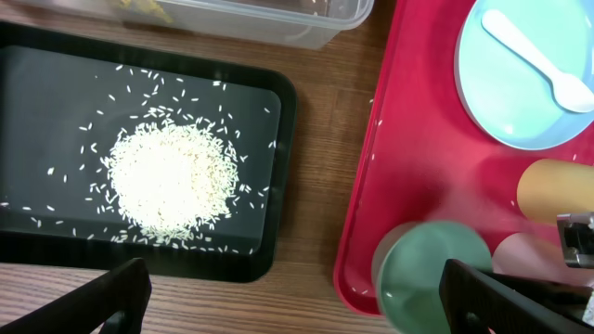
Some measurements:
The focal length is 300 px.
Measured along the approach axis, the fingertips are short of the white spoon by 26 centimetres.
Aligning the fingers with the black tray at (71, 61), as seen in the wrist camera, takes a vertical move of 4 centimetres up.
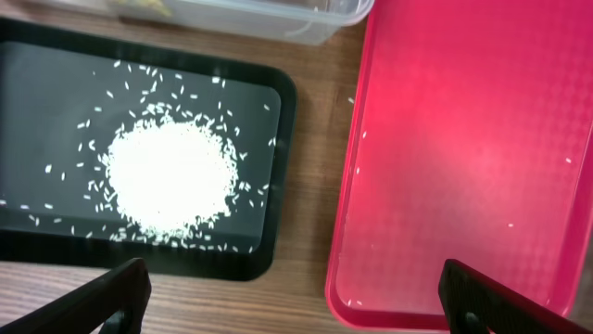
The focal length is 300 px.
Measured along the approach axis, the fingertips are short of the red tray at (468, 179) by 22 centimetres.
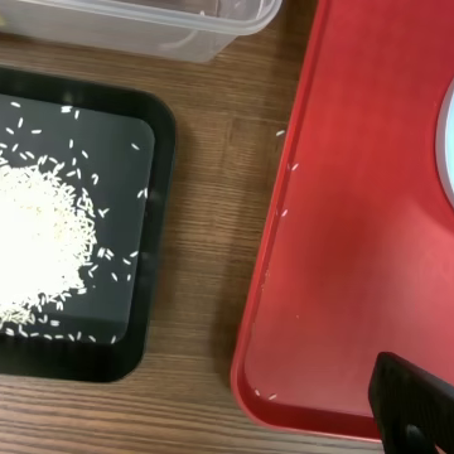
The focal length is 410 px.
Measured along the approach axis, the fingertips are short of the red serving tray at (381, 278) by 21 centimetres.
